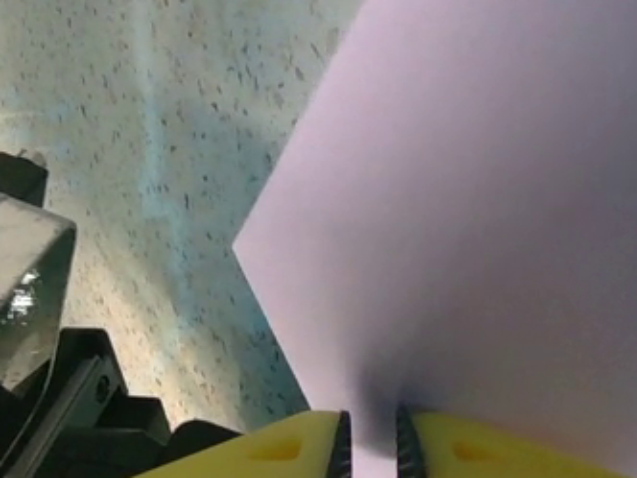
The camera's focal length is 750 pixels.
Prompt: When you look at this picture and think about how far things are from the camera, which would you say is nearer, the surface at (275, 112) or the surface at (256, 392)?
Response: surface at (275, 112)

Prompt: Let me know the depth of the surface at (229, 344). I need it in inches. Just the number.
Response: 8.0

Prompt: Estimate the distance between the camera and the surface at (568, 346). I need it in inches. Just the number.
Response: 3.1

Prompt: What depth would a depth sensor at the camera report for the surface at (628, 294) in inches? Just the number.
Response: 3.0

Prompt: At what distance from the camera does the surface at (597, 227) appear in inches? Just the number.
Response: 2.9

